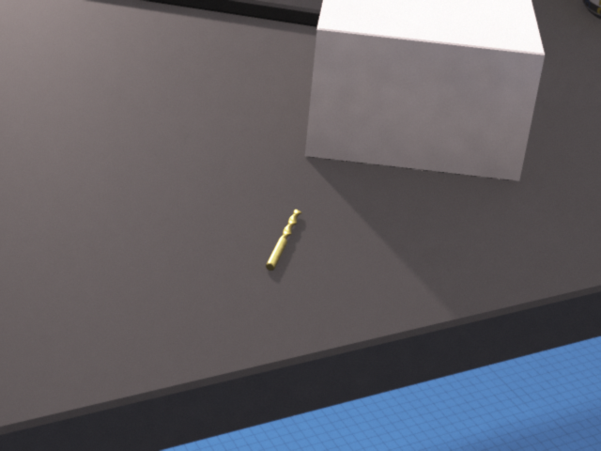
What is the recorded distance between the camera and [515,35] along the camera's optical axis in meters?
0.592

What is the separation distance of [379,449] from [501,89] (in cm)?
133.9

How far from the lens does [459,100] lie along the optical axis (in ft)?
1.932

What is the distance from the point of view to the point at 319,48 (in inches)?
22.90

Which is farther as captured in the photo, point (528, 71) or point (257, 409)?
point (528, 71)

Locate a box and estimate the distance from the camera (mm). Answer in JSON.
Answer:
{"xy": [425, 85], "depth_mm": 586}

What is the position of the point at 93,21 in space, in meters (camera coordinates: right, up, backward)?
(-0.132, 0.130, -0.753)

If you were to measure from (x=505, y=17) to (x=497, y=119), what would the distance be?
0.060m

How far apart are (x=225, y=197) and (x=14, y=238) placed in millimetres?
104

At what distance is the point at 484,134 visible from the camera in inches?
23.50

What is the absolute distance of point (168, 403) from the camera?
0.441 m

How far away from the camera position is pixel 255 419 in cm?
46.6

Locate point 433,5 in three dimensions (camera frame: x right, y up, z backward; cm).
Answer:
(7.0, 11.6, -62.0)

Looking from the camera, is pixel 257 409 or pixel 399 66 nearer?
pixel 257 409

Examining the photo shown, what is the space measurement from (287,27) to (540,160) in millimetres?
217

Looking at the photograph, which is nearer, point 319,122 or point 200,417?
point 200,417

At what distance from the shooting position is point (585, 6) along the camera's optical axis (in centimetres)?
84.8

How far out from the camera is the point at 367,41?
1.896ft
